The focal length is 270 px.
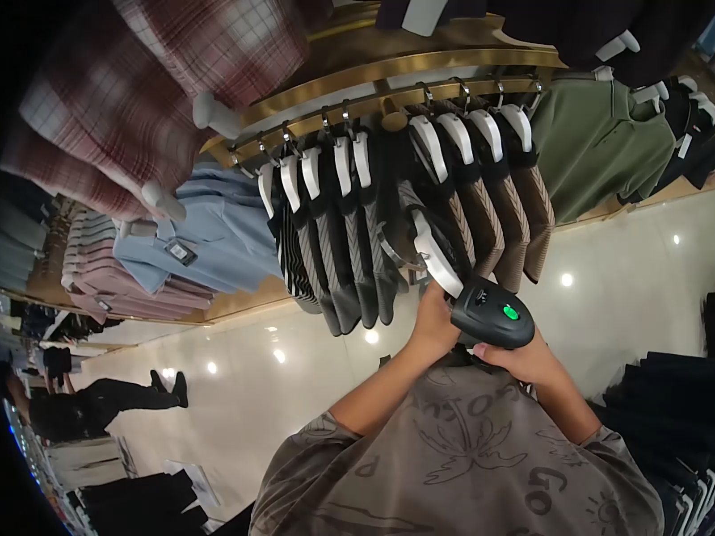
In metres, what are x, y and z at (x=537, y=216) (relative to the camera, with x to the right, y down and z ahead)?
(0.382, -0.118, 0.490)

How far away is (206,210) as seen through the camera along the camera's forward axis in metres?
0.500

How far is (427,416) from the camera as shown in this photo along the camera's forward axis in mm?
297

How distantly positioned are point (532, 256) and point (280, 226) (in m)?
0.579

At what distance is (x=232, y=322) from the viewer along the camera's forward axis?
1.648 metres

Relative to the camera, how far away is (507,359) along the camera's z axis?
259mm

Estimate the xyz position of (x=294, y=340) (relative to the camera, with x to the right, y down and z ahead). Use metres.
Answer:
(-0.414, 0.452, 1.677)

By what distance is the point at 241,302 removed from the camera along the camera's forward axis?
5.237ft

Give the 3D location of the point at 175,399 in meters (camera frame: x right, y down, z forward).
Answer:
(-1.586, 1.042, 1.725)

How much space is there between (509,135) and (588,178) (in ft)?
1.225

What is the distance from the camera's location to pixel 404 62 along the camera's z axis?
27.0 centimetres

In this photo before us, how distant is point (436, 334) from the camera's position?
32.0 centimetres

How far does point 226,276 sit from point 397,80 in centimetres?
86.8

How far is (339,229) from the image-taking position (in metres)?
0.527

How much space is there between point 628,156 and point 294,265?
0.911 metres

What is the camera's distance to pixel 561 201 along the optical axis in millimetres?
749
